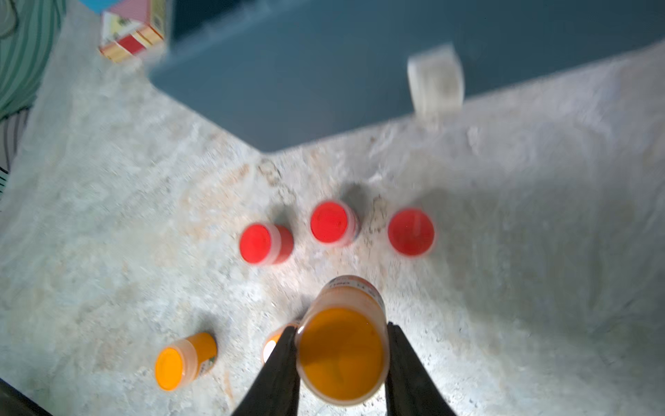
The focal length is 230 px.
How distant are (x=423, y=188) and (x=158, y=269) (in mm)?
281

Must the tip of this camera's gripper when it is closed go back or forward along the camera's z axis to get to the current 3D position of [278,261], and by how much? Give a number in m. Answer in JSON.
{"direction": "forward", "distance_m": 0.101}

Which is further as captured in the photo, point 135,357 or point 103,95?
point 103,95

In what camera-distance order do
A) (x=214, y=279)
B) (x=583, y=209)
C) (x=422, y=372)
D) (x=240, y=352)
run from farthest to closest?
(x=214, y=279)
(x=240, y=352)
(x=583, y=209)
(x=422, y=372)

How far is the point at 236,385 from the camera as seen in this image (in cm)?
20.3

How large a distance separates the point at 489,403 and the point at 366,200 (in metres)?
0.151

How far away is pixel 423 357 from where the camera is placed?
165 mm

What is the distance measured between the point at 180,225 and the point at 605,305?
353 millimetres

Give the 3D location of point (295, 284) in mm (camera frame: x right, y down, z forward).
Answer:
(-36, 64, 202)

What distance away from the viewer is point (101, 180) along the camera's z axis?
0.304 metres

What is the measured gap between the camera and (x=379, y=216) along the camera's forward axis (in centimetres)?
19.1

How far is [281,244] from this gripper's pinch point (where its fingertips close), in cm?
10.7

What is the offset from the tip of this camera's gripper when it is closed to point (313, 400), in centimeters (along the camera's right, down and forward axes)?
(-1.9, 9.1, 8.6)

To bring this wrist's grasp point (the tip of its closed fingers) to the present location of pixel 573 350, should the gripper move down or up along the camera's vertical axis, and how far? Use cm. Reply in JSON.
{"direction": "down", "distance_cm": 3.3}

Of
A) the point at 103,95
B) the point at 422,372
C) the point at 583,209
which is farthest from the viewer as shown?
the point at 103,95

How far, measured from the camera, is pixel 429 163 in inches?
7.35

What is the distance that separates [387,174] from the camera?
0.640ft

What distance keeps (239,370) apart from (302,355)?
17.7cm

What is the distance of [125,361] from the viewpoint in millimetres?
243

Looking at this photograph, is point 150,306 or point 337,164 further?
point 150,306

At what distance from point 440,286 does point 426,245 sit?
0.145 feet

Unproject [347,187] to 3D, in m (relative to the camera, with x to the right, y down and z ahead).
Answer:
(0.009, -0.015, 0.204)

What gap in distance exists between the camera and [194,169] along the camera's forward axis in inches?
10.26

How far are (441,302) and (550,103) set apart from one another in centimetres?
15.7

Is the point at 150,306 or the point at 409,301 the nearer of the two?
the point at 409,301

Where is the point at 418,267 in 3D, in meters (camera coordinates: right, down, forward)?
(0.061, 0.044, 0.176)

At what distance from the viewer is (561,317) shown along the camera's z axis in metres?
0.147
